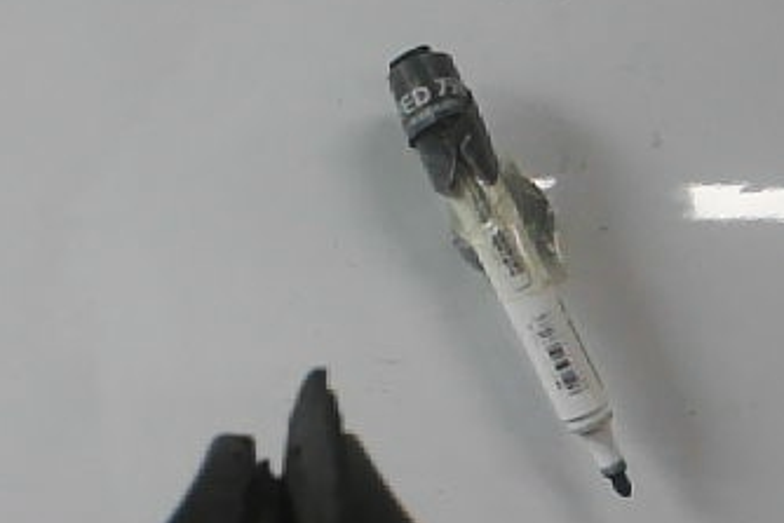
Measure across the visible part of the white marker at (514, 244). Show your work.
Physical span ≈ 11.7 cm
Endpoints: (404, 53), (611, 410)
Apparent span = √((611 − 404)² + (410 − 53)²) = 413 px
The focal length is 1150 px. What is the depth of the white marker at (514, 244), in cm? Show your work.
Distance = focal length × physical span / apparent span = 1150 × 11.7 / 413 = 32.6 cm
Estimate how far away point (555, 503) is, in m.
0.343
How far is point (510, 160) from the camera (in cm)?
34.0
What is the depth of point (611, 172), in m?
0.347
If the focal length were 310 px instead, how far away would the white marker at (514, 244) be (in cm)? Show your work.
Distance = focal length × physical span / apparent span = 310 × 11.7 / 413 = 8.8 cm
